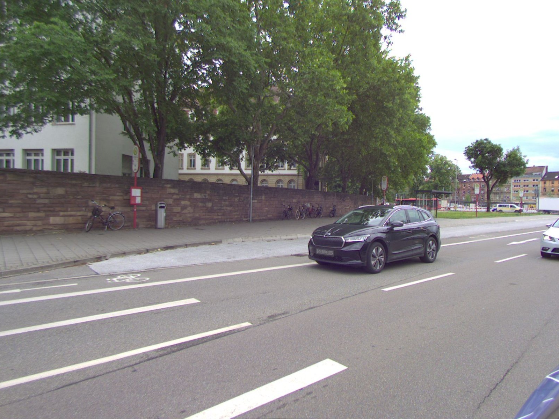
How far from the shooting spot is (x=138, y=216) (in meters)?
15.6

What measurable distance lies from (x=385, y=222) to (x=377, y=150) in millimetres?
20779

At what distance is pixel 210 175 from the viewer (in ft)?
213

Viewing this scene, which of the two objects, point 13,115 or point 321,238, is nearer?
point 321,238

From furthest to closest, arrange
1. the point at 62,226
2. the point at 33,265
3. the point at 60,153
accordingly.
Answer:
the point at 60,153 > the point at 62,226 > the point at 33,265

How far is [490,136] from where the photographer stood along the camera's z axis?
51.6 meters

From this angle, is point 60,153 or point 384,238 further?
point 60,153

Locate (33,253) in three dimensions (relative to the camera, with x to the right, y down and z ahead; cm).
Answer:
(-640, 111, 900)

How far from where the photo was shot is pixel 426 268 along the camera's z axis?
886 centimetres

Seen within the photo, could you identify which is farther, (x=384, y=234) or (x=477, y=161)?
(x=477, y=161)

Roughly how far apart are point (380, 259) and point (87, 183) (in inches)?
462

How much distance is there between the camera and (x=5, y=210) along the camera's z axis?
1191 cm

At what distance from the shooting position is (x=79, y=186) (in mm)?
13673

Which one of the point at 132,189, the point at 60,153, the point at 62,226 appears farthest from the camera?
the point at 60,153

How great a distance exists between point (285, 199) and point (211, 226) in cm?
847

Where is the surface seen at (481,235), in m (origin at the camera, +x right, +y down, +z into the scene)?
(11.48, 1.41, 19.79)

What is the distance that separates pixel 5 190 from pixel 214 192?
30.5ft

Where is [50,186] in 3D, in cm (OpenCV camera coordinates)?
(-854, -82, 1291)

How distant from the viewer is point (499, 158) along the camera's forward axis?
50723 mm

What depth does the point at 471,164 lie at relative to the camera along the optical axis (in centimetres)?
5332

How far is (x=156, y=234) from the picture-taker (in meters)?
13.6

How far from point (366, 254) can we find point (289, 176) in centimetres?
5407

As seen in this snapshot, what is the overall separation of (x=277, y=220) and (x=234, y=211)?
3.50 metres
